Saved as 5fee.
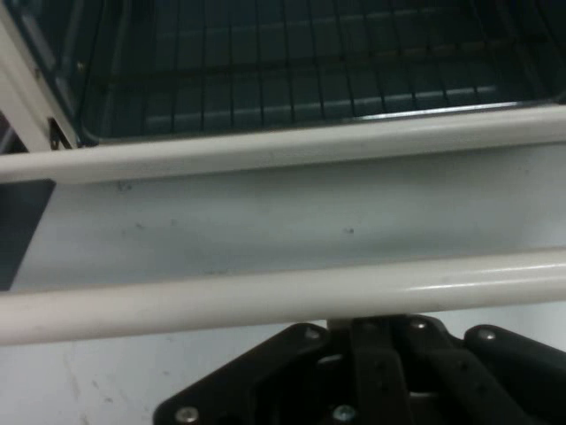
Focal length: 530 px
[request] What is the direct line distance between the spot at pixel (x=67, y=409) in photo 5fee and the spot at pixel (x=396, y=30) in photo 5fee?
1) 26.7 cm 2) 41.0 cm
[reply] 2) 41.0 cm
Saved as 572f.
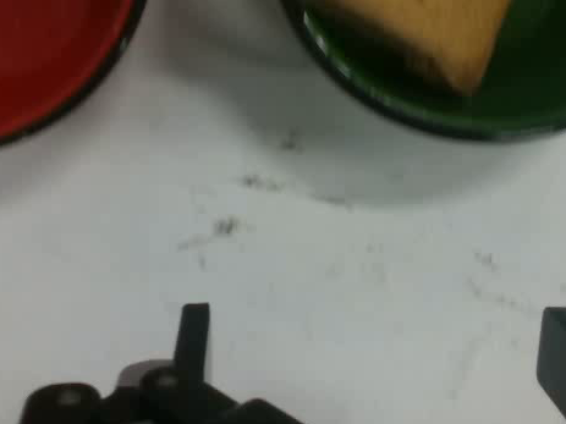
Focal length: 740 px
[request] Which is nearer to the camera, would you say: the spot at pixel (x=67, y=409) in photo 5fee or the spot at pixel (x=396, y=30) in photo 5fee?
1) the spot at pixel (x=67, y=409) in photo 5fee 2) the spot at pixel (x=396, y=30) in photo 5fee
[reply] 1) the spot at pixel (x=67, y=409) in photo 5fee
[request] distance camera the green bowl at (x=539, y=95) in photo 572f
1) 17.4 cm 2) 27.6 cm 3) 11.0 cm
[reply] 2) 27.6 cm
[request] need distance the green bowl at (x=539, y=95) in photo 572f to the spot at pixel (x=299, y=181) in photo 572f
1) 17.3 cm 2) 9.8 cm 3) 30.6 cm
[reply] 2) 9.8 cm
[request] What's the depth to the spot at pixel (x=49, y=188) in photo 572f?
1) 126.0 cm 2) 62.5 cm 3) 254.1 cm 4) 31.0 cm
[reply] 4) 31.0 cm
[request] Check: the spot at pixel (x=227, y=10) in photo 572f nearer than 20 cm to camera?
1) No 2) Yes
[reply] 1) No
